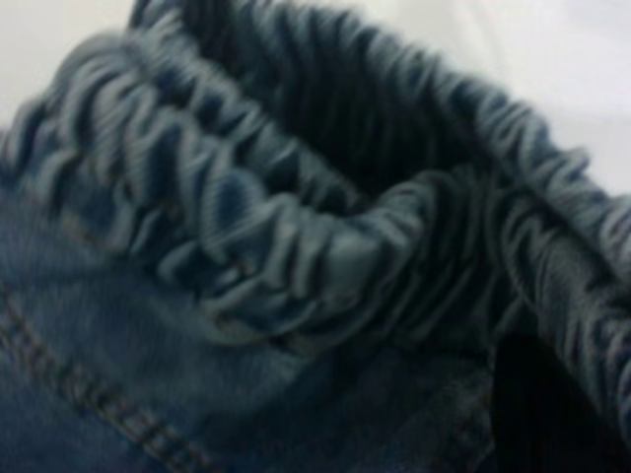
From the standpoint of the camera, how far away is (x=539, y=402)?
0.10 metres

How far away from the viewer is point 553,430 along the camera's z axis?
0.09 meters

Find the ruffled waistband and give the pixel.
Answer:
(295, 246)

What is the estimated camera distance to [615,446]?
0.286 ft
